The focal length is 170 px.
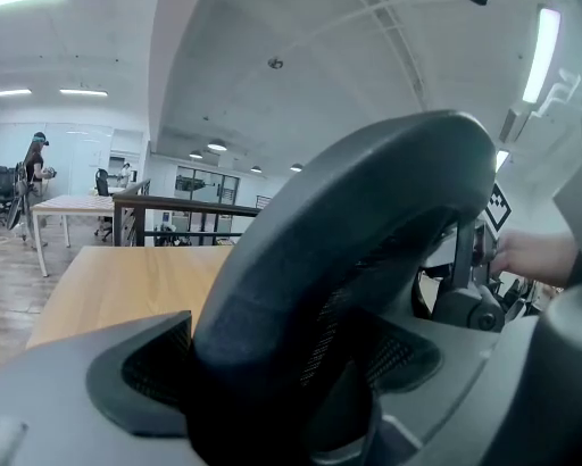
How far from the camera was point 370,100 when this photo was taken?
2867 mm

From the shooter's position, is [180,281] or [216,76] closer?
[180,281]

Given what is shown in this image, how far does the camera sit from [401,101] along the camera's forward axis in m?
2.577

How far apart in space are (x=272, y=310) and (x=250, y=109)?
17.083 feet

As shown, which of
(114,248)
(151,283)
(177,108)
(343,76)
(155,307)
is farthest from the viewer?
(177,108)

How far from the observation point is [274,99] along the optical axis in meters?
3.410

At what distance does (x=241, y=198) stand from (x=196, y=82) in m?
5.051

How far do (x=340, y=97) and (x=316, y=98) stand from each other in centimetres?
52.6

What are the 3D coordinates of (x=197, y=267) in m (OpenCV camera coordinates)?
(-0.453, 0.172, 0.752)

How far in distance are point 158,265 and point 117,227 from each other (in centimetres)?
51.0

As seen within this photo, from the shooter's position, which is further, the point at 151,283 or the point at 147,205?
the point at 147,205

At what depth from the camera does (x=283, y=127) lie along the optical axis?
4842 mm

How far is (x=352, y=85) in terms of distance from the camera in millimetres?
2555

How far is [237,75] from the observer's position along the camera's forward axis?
2.575m

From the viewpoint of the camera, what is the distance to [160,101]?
1.528 m

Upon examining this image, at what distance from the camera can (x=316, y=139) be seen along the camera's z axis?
17.441 ft

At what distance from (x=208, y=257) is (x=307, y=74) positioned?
3.506 meters

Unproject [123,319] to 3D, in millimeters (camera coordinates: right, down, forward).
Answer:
(-470, 255, 325)

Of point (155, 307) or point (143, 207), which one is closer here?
point (155, 307)

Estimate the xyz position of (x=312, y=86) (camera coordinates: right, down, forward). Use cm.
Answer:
(48.6, -291.6, 281.4)

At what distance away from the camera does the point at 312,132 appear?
4.893 metres

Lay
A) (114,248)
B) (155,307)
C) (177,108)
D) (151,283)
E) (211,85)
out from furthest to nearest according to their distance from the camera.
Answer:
(177,108), (211,85), (114,248), (151,283), (155,307)

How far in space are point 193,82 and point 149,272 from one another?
4.352 metres
